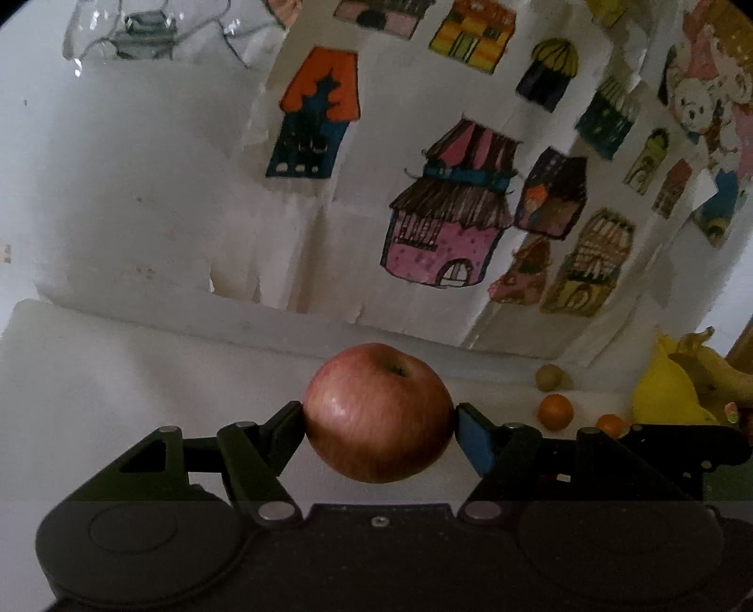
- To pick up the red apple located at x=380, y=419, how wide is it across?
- 6.2 cm
